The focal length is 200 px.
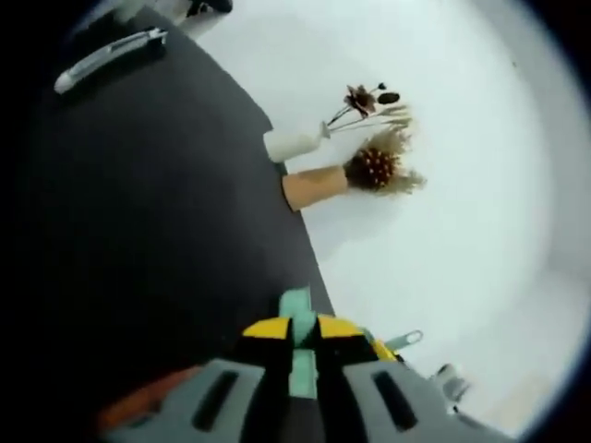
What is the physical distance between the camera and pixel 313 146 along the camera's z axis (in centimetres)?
38.7

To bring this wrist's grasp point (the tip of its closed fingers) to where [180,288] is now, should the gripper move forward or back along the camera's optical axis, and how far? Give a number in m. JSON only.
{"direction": "back", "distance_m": 0.037}

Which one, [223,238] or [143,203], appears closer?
[143,203]

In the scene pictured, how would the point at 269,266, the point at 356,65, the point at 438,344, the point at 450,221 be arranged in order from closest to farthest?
the point at 269,266, the point at 356,65, the point at 450,221, the point at 438,344

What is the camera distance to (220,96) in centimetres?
19.9

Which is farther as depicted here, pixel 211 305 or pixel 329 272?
pixel 329 272

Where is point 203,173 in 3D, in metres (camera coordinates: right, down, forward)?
(-0.084, -0.042, 0.141)

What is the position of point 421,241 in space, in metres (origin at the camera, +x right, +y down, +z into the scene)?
(0.385, 0.058, 0.560)

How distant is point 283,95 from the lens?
503mm

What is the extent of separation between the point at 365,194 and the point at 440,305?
569mm

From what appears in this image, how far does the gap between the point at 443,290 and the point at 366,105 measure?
2.328 feet

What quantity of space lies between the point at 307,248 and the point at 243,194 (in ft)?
1.03

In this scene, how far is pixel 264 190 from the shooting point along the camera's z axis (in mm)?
292

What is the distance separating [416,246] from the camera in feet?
1.86

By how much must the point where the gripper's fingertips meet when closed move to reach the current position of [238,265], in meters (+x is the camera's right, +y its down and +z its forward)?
(-0.055, -0.015, 0.034)

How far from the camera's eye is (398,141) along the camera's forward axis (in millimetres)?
443

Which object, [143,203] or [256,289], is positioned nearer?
[143,203]

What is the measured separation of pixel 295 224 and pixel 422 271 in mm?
490

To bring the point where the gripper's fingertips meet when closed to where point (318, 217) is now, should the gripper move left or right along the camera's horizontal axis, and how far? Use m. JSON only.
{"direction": "right", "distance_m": 0.041}

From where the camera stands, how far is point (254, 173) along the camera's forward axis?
0.27 metres

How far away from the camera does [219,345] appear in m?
0.10

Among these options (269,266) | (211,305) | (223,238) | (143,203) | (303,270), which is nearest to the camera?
(143,203)

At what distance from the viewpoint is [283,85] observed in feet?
1.62

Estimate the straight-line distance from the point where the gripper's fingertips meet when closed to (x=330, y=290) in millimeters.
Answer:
543

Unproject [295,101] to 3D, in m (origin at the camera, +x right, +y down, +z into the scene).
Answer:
(-0.028, -0.369, 0.506)

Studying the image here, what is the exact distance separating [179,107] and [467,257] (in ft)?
2.91

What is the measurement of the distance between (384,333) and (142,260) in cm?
83.6
